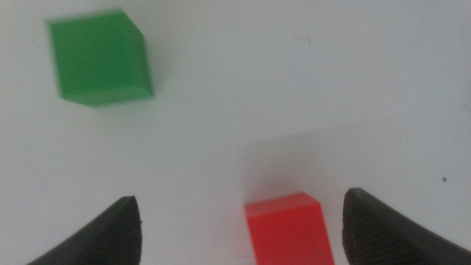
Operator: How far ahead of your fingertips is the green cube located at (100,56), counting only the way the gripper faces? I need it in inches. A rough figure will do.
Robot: Around 5 in to go.
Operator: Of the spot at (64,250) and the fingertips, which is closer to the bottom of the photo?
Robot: The spot at (64,250) is closer to the bottom edge than the fingertips.
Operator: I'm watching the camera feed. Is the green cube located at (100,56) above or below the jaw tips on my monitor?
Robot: The green cube located at (100,56) appears above the jaw tips in the camera image.
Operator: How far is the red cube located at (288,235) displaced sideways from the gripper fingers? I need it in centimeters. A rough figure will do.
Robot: 3 cm to the right, roughly.
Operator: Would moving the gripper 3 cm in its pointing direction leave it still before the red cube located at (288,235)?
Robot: Yes.
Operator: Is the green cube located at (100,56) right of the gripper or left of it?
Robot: Left, that's it.
